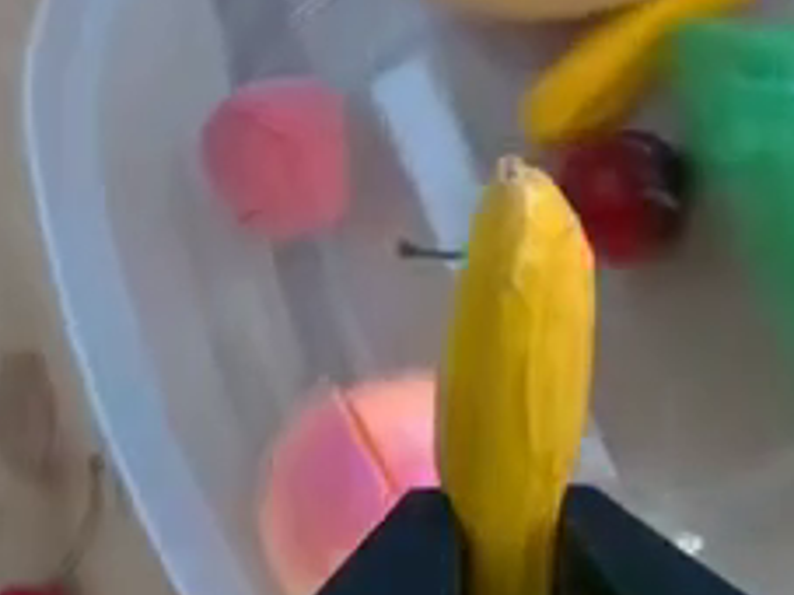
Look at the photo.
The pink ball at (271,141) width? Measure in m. 0.029 meters.
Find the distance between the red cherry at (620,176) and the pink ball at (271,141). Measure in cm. 6.9 centimeters.
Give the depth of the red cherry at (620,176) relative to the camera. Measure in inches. 7.9 inches.
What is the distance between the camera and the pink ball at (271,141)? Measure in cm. 22.3 centimeters.
